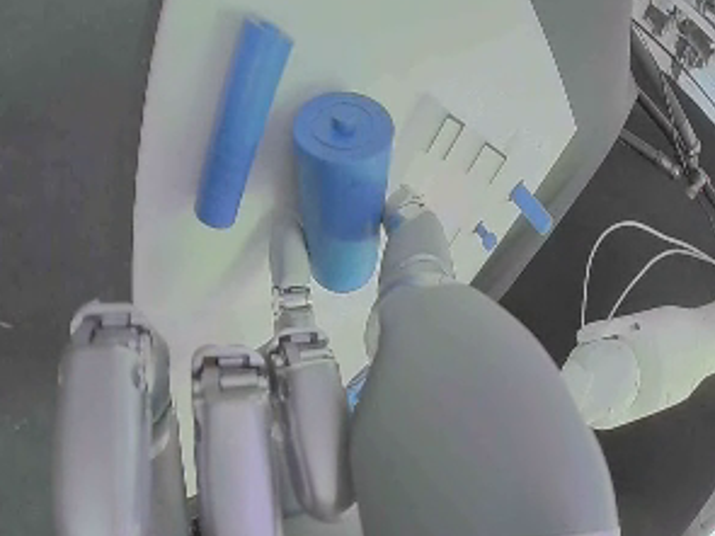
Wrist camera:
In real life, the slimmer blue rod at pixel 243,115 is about 5.1cm long.
